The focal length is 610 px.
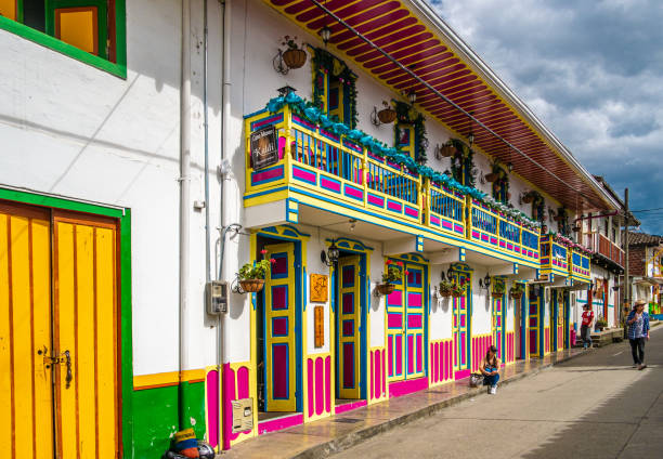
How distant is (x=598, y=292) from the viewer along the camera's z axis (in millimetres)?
33250

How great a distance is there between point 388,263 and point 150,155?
21.3 ft

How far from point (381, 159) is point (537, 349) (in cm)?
1424

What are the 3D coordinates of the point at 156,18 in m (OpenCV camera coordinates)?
(-2.19, -2.64, 7.63)

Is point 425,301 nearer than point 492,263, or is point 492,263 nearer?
point 425,301

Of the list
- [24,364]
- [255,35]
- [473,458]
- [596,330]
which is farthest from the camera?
[596,330]

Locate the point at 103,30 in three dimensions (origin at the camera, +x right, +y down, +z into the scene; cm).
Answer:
(-266, -232, 711)

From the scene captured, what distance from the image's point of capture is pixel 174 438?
24.0 feet

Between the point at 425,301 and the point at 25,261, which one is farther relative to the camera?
the point at 425,301

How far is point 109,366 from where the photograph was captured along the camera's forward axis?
678cm

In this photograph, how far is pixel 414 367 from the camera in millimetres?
13758

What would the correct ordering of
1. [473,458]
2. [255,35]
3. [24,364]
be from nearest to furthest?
[24,364] < [473,458] < [255,35]

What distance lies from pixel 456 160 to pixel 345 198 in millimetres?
7780

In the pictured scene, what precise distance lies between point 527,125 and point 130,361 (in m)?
12.5

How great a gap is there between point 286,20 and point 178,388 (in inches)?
241

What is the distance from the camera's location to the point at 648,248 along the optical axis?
50312 mm

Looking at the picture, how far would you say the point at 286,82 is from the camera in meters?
10.0

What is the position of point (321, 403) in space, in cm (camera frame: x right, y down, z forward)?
(-17, 291, 1022)

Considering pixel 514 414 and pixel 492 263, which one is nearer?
pixel 514 414

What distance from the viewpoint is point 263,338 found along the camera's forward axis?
33.1 feet

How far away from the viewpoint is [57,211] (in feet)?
21.0

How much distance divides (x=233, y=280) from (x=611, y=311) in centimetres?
3607

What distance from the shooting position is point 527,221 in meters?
18.4
